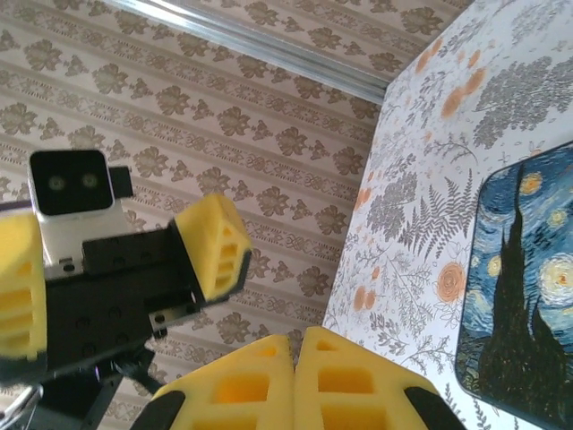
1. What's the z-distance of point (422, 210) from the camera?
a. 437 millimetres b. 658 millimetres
a
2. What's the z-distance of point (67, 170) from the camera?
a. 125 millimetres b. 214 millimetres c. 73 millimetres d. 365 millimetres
b
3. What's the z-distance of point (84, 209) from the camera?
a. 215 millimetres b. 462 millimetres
a
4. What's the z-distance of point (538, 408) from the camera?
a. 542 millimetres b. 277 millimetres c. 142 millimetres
c
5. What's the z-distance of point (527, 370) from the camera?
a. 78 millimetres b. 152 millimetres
b
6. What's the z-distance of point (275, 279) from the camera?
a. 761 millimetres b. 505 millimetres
a
